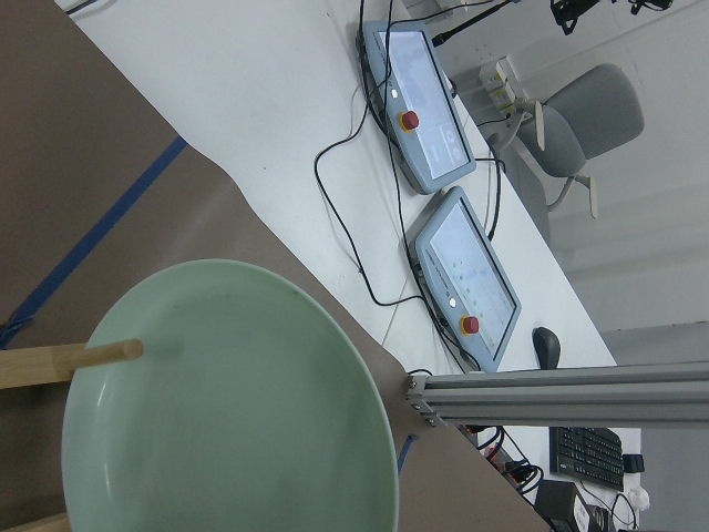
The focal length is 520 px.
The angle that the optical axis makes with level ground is 41°.
